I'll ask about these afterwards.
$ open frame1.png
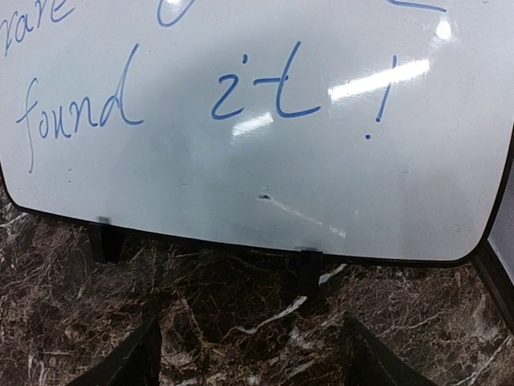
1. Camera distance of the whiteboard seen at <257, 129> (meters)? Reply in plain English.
Roughly 0.14 m.
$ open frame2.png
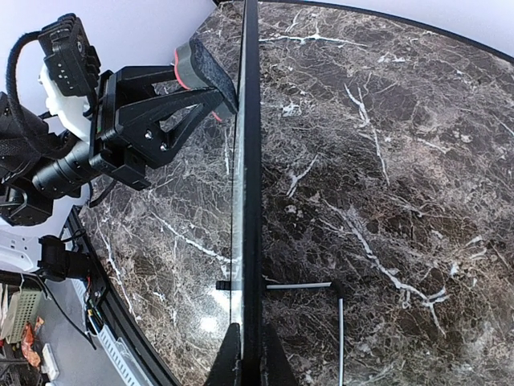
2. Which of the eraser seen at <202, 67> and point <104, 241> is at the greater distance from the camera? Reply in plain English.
Point <104, 241>.
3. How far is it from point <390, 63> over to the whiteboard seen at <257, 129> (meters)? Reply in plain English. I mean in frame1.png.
Around 0.08 m.
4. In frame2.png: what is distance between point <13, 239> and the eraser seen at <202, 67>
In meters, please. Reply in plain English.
0.48 m
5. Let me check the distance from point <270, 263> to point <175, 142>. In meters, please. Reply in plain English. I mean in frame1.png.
0.10 m
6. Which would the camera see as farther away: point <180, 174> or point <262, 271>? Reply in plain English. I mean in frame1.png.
I think point <262, 271>.
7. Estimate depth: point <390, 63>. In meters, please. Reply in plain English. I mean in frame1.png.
About 0.11 m.
